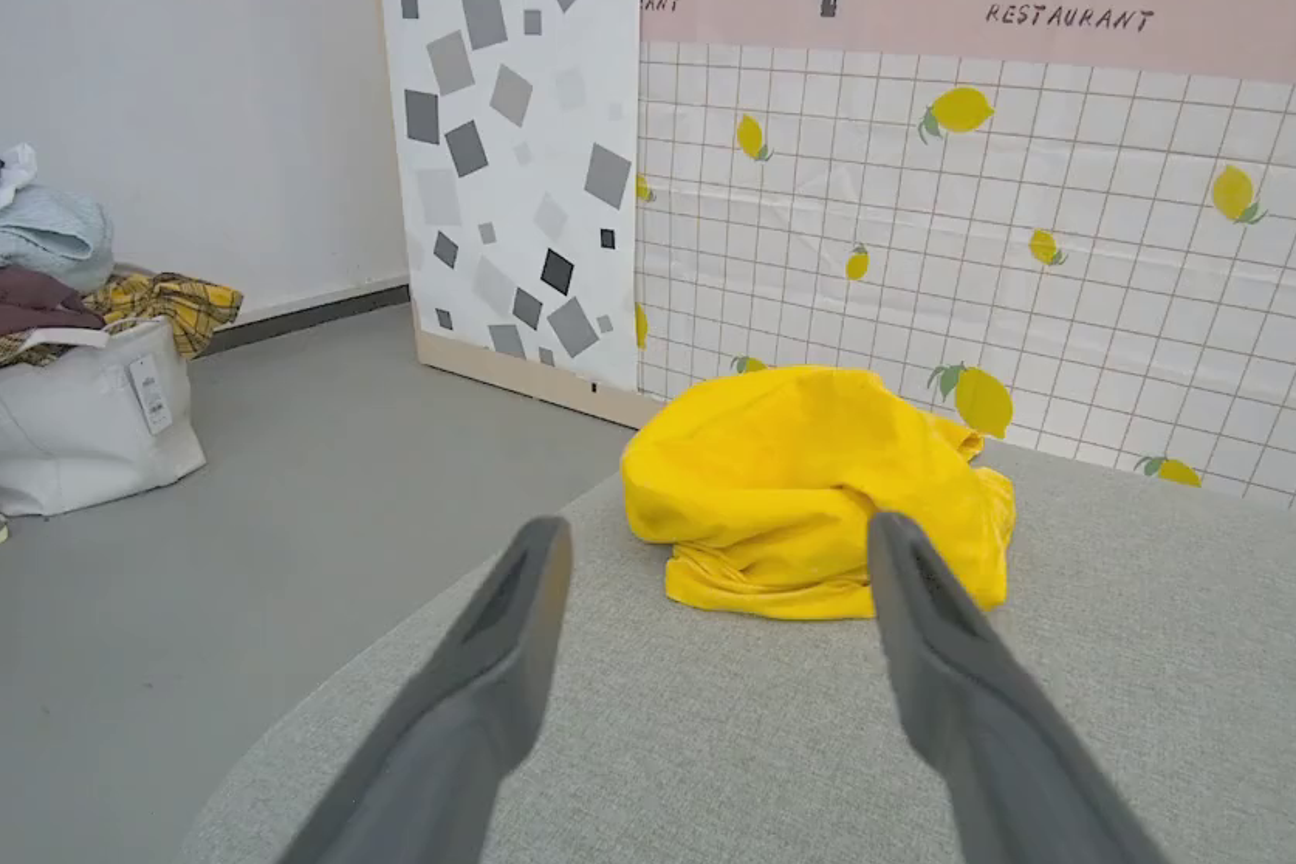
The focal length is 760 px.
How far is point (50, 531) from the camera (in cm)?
105.4
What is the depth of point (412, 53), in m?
1.28
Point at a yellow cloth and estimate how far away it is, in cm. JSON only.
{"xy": [779, 452], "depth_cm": 37.8}
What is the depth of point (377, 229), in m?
1.86
